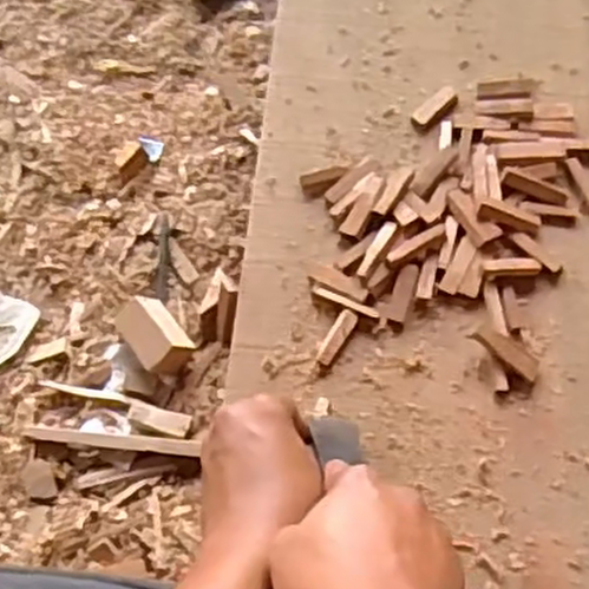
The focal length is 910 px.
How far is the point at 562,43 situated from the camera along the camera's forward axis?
30.43 inches

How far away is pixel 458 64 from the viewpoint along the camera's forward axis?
0.765m

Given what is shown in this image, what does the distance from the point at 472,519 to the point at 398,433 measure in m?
0.074

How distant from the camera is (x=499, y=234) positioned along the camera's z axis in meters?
0.683

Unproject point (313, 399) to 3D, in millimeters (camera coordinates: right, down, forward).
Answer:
(13, 74, 643)

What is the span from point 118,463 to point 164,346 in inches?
3.66

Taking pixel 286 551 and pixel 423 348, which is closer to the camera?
pixel 286 551

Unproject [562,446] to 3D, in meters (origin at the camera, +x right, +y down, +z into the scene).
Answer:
(0.181, 0.103, 0.629)

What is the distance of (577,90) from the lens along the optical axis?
2.459ft

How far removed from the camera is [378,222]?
68.6 cm

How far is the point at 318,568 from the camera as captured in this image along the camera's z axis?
416 millimetres

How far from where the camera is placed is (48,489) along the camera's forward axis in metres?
0.664

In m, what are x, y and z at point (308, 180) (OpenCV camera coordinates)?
(0.011, -0.089, 0.713)

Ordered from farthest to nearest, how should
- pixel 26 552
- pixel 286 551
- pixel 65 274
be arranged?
pixel 65 274 > pixel 26 552 > pixel 286 551

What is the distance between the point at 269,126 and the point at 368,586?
432 mm

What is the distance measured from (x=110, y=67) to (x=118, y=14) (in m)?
0.066

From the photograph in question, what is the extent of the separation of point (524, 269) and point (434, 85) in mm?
182

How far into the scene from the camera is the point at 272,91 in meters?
0.750

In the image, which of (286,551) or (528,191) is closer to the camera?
(286,551)

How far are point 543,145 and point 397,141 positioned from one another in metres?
0.112

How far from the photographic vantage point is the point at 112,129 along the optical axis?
808mm

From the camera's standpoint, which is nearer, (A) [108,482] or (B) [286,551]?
(B) [286,551]

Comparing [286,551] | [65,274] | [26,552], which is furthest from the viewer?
[65,274]
